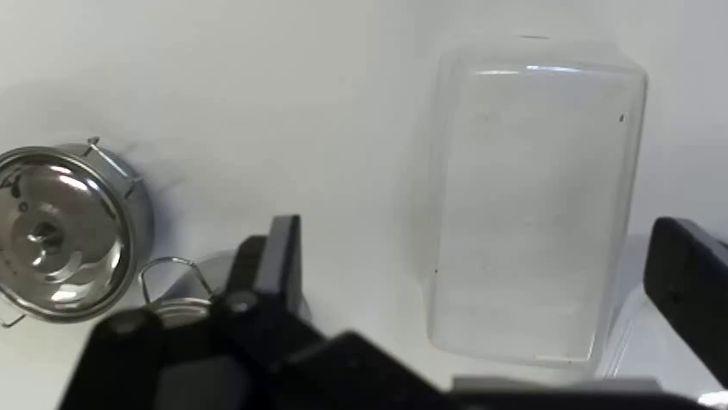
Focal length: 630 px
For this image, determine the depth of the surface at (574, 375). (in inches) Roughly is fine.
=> around 14 inches
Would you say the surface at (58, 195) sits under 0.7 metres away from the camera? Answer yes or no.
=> yes
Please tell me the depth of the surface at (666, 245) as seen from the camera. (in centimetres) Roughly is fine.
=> around 16 centimetres
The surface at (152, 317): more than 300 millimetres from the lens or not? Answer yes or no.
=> no
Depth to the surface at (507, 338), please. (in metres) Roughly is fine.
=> around 0.36 metres
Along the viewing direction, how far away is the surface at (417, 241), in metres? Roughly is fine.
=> around 0.35 metres
